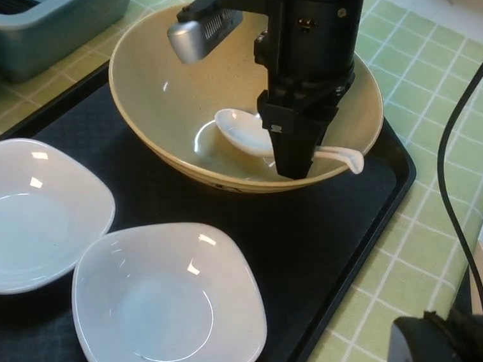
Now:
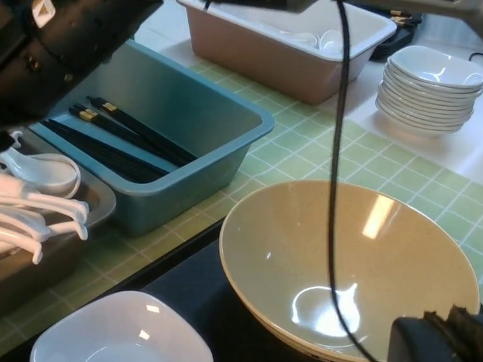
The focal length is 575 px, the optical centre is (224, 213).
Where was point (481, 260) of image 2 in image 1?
[388, 78]
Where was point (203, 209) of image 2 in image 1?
[95, 47]
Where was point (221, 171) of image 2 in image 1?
[109, 0]
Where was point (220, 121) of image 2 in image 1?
out of view
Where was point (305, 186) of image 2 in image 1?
hidden
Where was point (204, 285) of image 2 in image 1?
[101, 127]
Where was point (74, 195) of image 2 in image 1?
out of view
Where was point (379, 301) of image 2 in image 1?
hidden
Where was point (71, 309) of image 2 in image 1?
out of view
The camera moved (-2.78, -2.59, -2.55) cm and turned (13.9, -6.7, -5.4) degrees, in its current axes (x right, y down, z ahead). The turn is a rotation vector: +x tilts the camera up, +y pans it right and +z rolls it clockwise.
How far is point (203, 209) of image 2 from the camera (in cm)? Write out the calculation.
Same point in image 1: (95, 47)
Lens distortion: small
With the camera's turn undone = (95, 47) rotated by (-13.9, 6.7, 5.4) degrees = (177, 185)
Shift in x = 177 - 203 = -26 px
Pixels from centre = 177 - 224 = -47 px
Depth = (focal length × move right - pixels from centre × move ahead) / shift = (575 × (-2.78) - (-47) × (-2.55)) / (-26) = (-1598.5 - 119.85) / (-26) = -1718.35 / (-26) = 66.1 cm
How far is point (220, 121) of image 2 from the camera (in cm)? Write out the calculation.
Same point in image 1: out of view, so can't triangulate
Estimated depth ≈ 69.6 cm
